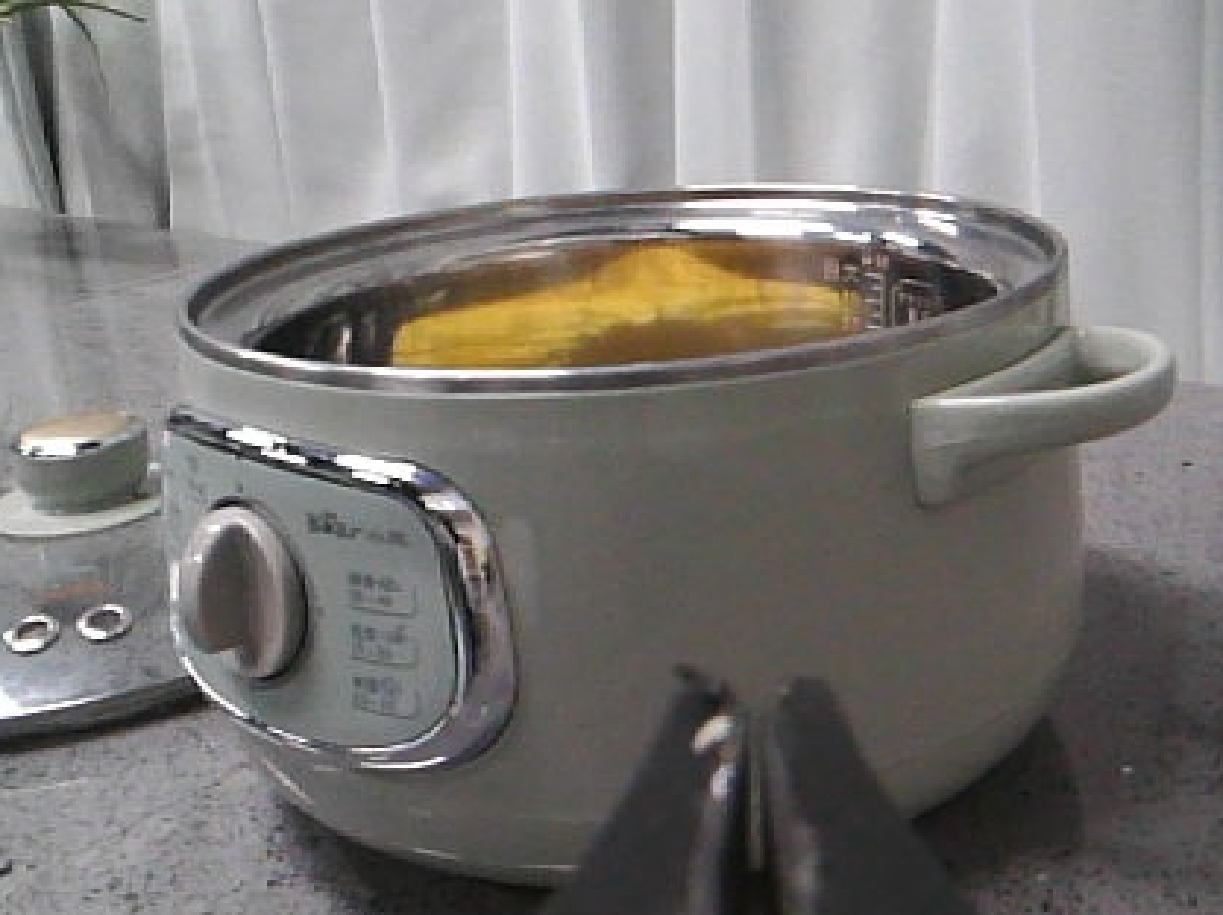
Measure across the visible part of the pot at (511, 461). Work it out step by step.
Actual size ≈ 22.0 cm
Opposite edges: (173, 578), (1078, 484)
Size in the image = √((1078 - 173)² + (578 - 484)²) = 910 px
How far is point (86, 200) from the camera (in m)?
1.35
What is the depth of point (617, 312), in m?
0.47
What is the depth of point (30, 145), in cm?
135.4
